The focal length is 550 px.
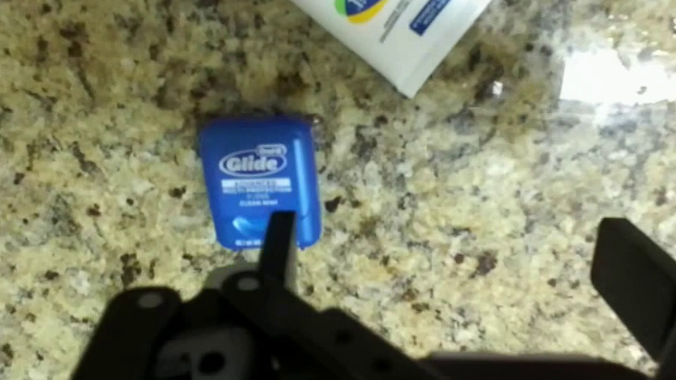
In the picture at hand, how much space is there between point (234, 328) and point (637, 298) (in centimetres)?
9.8

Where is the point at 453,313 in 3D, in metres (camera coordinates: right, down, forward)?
(0.050, 0.053, 0.240)

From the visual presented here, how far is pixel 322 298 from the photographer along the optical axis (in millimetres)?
242

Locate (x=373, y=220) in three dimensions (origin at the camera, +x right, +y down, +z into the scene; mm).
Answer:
(14, 12, 222)

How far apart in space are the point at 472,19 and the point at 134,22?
4.59 inches

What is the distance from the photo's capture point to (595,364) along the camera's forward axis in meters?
0.096

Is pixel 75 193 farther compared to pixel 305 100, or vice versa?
pixel 75 193

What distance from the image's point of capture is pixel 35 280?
248mm

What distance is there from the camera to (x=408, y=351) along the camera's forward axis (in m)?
0.251

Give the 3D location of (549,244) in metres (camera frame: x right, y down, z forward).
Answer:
(0.085, 0.022, 0.220)

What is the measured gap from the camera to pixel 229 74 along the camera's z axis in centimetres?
19.8

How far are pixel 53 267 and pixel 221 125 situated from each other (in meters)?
0.113

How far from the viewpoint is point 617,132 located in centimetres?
19.7

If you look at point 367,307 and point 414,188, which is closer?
point 414,188

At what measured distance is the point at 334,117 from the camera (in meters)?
0.203

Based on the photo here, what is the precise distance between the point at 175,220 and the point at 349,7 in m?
0.114

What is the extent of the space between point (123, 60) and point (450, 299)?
161 millimetres

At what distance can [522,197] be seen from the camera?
21.2 centimetres

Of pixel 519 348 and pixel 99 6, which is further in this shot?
pixel 519 348

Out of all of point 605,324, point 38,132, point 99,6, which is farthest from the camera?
point 605,324

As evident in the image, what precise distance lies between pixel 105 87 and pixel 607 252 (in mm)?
178

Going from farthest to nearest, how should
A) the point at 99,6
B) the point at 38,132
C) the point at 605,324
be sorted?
the point at 605,324 > the point at 38,132 > the point at 99,6

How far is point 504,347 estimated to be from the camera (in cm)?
24.6
